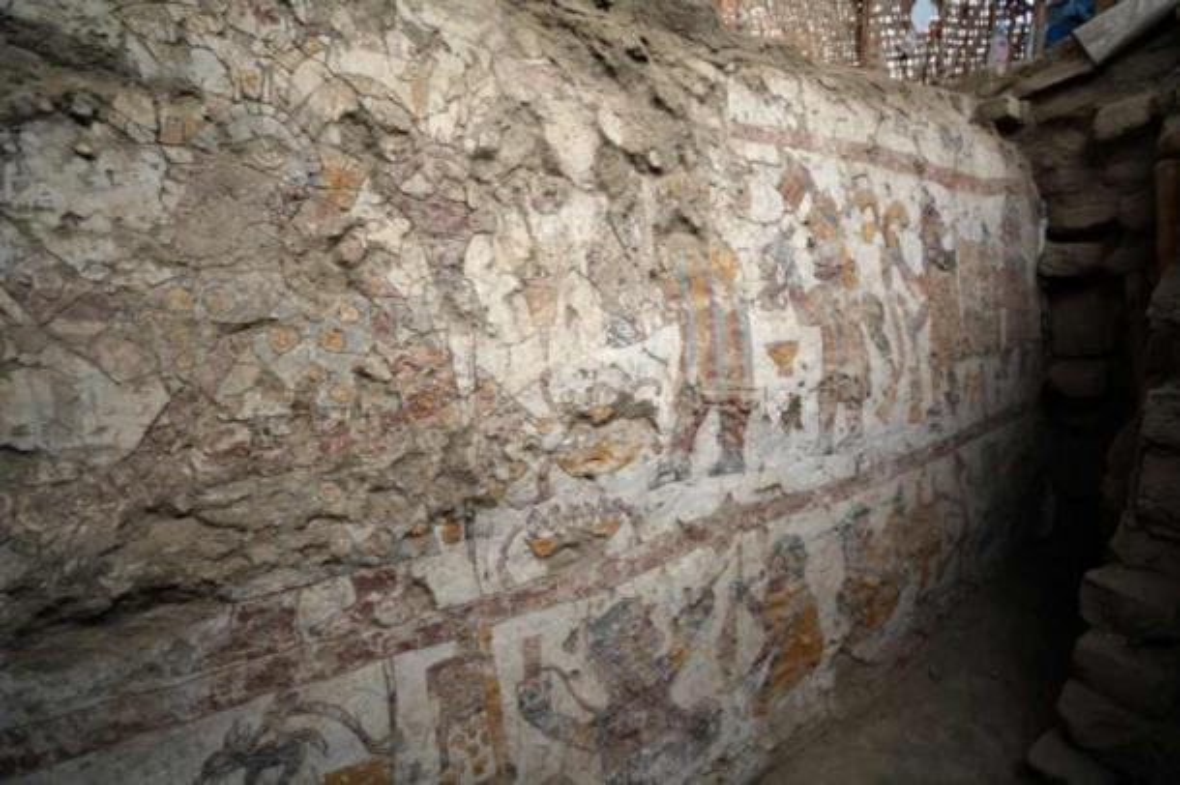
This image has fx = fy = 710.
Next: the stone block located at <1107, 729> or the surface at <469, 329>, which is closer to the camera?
The surface at <469, 329>
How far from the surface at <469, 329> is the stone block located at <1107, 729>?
Around 1.62 metres
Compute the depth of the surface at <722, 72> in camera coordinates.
Around 1.48 metres
